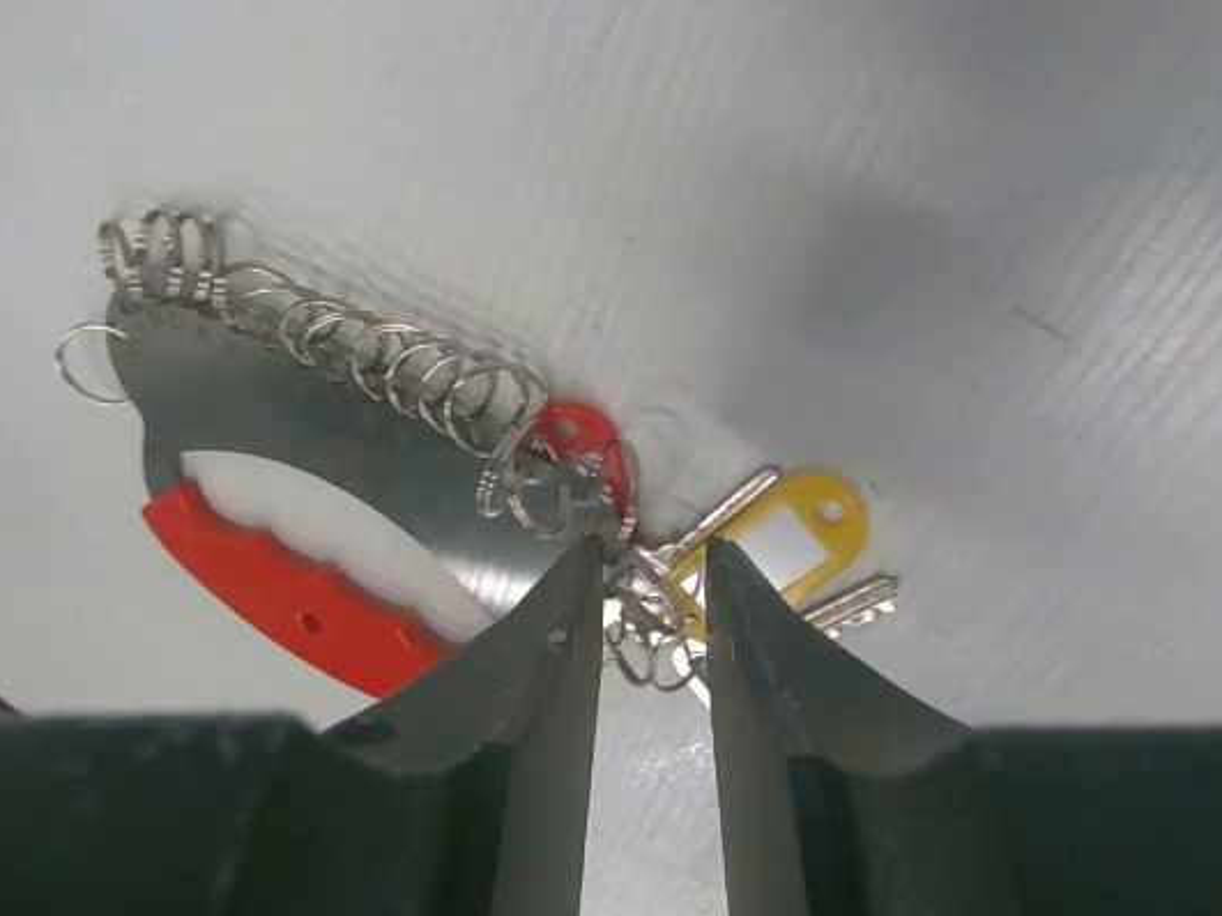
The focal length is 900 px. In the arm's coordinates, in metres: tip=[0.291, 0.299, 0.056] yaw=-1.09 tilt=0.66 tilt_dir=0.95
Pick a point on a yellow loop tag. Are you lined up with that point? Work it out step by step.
Yellow loop tag: pixel (804, 532)
Going straight down, the gripper lands at: (724, 475)
Gap right in the image ≈ 0.017 m
Gap up in the image ≈ -0.010 m
Image right, in the arm's axes = (cos(yaw), sin(yaw)) = (cos(-1.09), sin(-1.09)) = (0.462, -0.887)
Image up, in the arm's axes = (-sin(yaw), cos(yaw)) = (0.887, 0.462)
Move = gap right × image right + gap up × image up = 0.017 × (0.462, -0.887) + (-0.010) × (0.887, 0.462) = (-0.001, -0.020) m
Target = tip + move = (0.291, 0.299) + (-0.001, -0.020) = (0.290, 0.279) m
Distance to move = √((-0.001)² + (-0.020)²) = 0.02002 m
Lined up (within 0.02 m)? 0.02002 ≥ 0.02, so no
